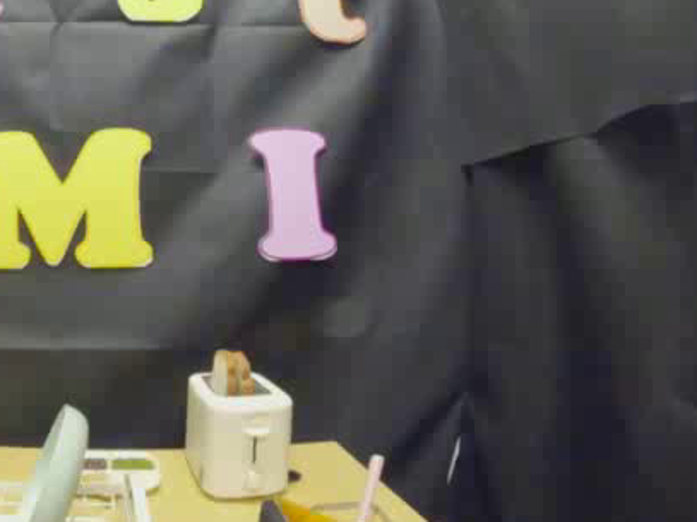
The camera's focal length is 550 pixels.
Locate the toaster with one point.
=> 240,437
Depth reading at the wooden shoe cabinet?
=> There isn't a wooden shoe cabinet in this view.
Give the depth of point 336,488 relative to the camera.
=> It's 787 mm away.
